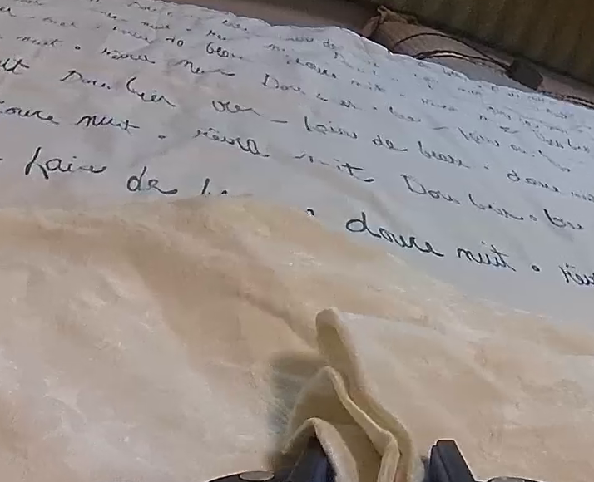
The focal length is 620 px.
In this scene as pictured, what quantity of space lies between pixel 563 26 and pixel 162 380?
156.8 centimetres

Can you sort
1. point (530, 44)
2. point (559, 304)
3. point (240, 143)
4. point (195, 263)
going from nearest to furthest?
point (195, 263)
point (559, 304)
point (240, 143)
point (530, 44)

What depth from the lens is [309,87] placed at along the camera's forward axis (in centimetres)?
47.5

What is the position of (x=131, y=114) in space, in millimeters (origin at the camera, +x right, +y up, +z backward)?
(-94, 72, -338)

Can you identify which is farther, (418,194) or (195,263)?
(418,194)

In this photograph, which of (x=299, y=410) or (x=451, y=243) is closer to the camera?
(x=299, y=410)

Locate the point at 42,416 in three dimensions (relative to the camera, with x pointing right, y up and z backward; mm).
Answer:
(-63, -41, -139)

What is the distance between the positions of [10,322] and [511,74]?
1179 millimetres

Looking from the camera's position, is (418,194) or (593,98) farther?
(593,98)

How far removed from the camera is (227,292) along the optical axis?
7.78 inches

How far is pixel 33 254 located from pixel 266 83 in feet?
0.966

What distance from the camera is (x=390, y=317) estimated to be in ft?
0.665

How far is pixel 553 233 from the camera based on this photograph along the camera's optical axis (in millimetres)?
358

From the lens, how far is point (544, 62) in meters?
1.477

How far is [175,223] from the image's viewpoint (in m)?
0.218

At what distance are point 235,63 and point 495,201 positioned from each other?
0.232m

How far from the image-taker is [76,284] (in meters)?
0.185

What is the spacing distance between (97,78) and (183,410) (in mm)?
284

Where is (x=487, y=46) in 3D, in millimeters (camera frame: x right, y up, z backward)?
(454, 489, -1436)

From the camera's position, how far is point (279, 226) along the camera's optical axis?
0.231m

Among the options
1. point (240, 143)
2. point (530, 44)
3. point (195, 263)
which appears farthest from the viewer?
point (530, 44)

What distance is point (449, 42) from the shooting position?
3.936ft

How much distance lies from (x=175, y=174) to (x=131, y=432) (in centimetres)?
16.5
